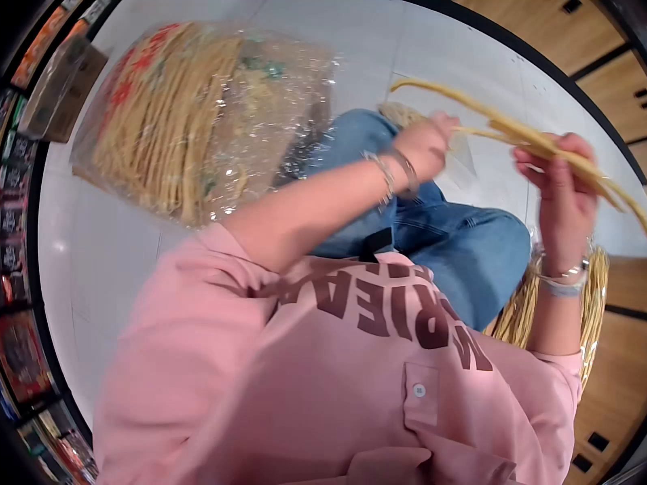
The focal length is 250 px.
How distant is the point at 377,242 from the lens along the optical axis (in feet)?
1.418

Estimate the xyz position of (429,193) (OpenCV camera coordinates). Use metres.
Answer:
(0.250, -0.117, 0.549)

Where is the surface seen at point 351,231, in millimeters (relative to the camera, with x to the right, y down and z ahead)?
(45, -18, 404)

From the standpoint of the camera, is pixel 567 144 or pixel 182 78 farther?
pixel 182 78

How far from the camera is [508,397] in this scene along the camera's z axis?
143 mm

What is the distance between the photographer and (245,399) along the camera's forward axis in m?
0.097

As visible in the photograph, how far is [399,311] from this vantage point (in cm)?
21.0

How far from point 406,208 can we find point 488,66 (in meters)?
0.825

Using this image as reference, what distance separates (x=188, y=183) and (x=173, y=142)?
0.079m

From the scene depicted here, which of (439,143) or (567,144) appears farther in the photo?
(439,143)

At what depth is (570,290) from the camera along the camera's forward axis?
0.471 feet

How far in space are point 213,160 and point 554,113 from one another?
4.657ft

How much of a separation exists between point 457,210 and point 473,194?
227mm

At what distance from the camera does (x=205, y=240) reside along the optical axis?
18.8 centimetres

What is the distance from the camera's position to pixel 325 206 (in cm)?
21.3

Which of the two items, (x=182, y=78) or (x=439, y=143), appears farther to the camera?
(x=182, y=78)

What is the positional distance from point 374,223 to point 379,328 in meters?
0.263

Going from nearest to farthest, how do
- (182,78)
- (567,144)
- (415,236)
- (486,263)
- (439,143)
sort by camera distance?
(567,144) → (439,143) → (182,78) → (486,263) → (415,236)

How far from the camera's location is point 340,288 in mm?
203

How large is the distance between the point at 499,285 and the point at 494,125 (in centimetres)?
35.7

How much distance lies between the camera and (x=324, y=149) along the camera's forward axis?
375mm

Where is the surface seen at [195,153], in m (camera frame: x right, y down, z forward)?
(-0.207, -0.140, 0.343)

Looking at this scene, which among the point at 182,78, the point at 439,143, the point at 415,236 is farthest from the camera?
the point at 415,236
